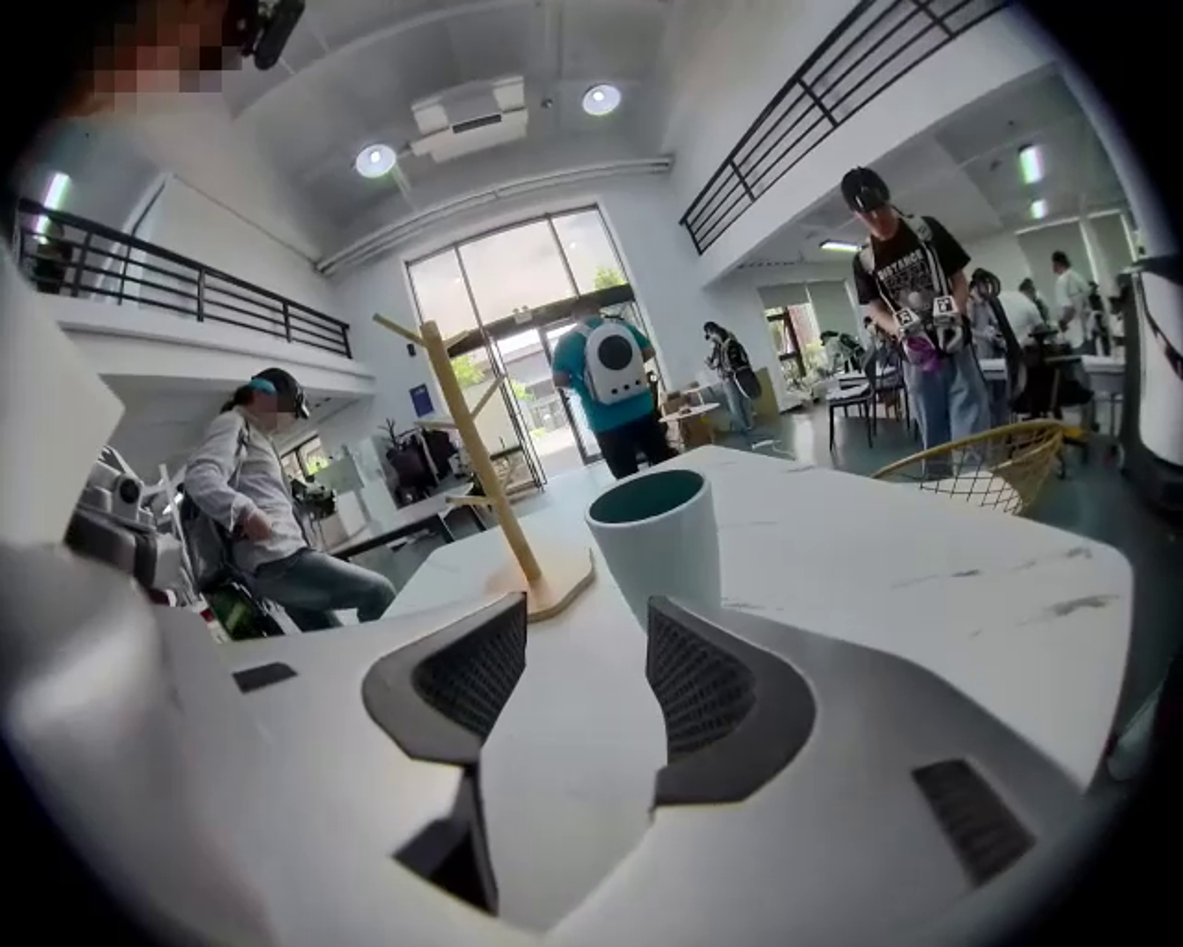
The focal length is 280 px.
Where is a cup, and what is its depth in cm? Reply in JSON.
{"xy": [657, 542], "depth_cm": 14.2}
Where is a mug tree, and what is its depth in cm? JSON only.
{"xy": [483, 463], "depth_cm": 31.1}
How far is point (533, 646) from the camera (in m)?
0.244
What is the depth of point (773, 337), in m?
4.104
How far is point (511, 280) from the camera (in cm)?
383.2
